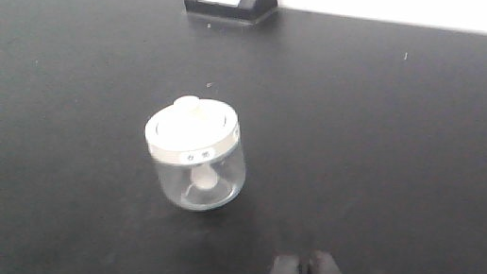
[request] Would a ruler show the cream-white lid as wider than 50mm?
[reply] Yes.
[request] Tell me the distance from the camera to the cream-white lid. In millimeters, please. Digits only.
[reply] 399
